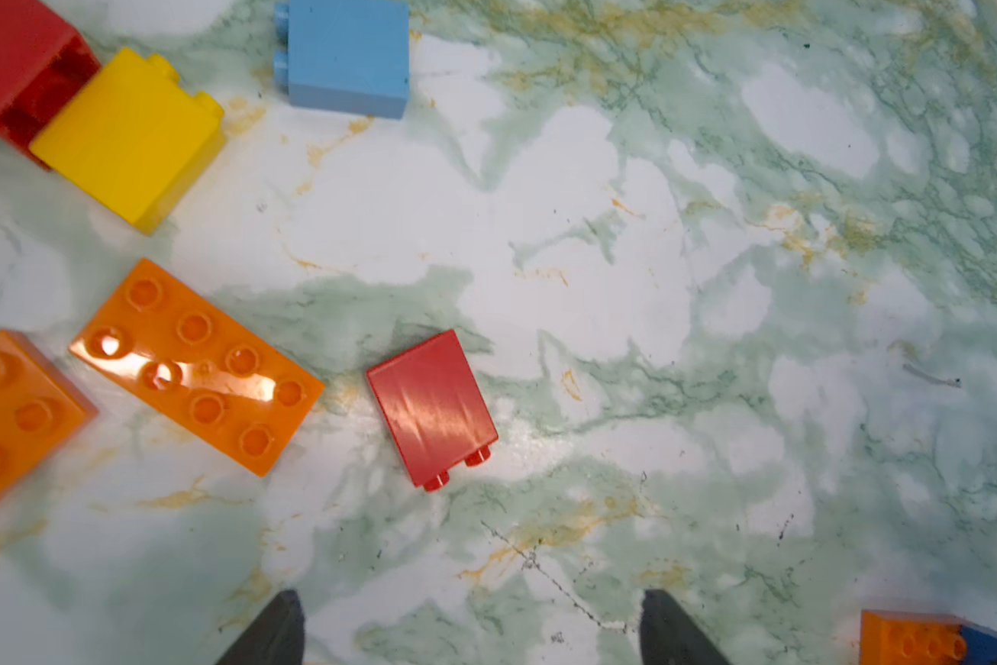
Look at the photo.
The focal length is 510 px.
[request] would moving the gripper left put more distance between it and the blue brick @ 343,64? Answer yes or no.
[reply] no
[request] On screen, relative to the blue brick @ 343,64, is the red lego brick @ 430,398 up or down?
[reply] down
